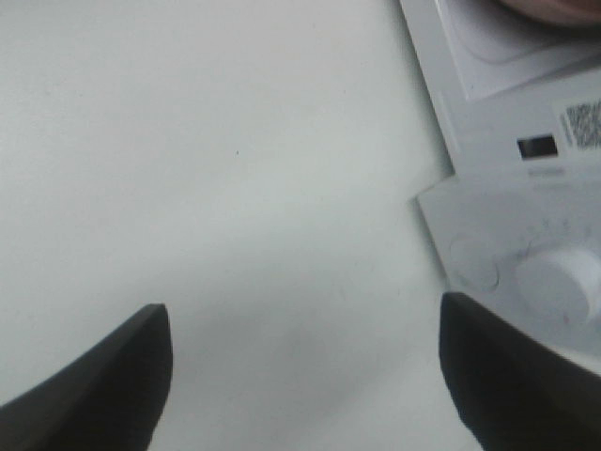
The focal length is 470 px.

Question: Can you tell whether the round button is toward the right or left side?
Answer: right

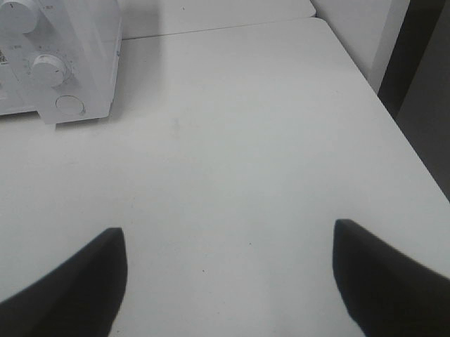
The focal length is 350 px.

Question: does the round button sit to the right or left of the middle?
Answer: left

